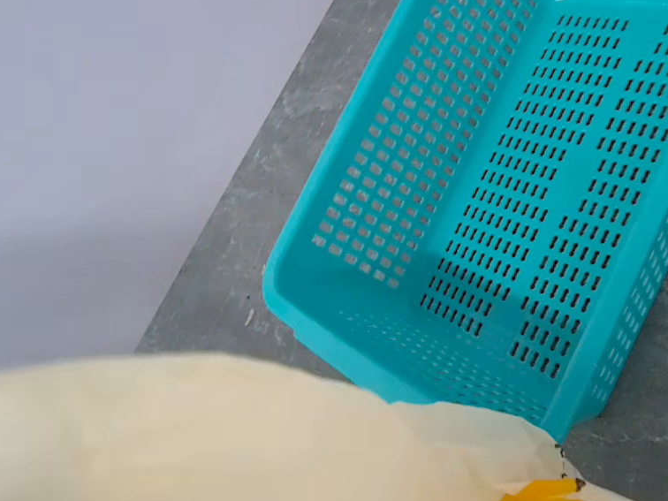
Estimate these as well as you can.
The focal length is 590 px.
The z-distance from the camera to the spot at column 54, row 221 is 73.6 centimetres.
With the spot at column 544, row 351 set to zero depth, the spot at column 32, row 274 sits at 36.9 centimetres.
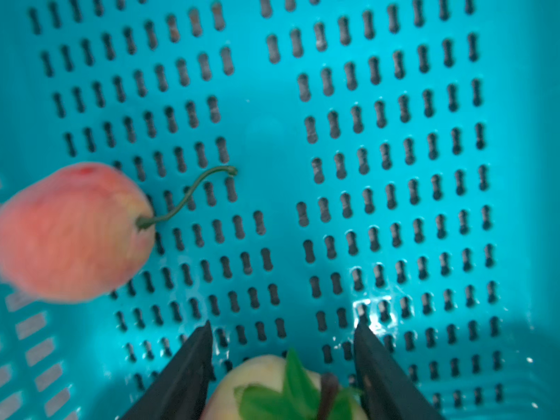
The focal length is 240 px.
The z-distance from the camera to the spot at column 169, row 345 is 11.2 centimetres.
